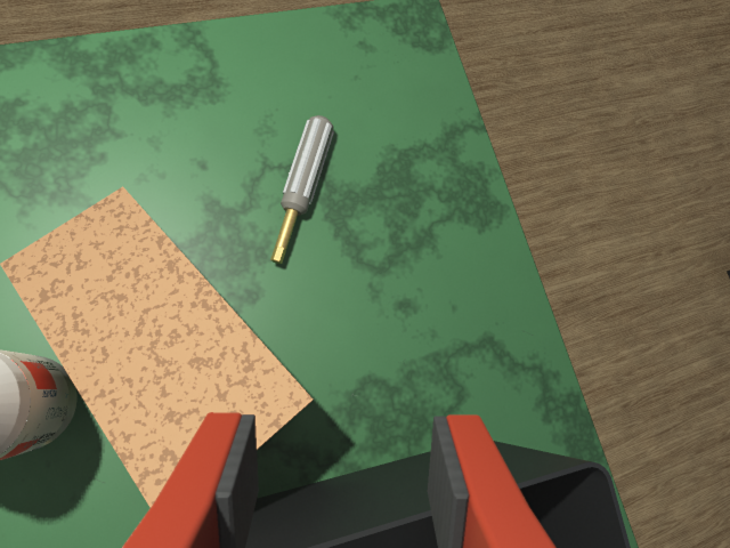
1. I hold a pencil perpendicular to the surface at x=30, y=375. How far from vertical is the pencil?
90 degrees.
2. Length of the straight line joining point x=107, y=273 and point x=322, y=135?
16.4 centimeters.
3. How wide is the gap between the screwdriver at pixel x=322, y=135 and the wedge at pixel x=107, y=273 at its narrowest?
4.3 centimeters.
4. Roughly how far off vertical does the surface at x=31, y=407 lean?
0 degrees.
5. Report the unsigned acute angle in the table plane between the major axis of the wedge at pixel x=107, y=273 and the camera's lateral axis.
49 degrees.
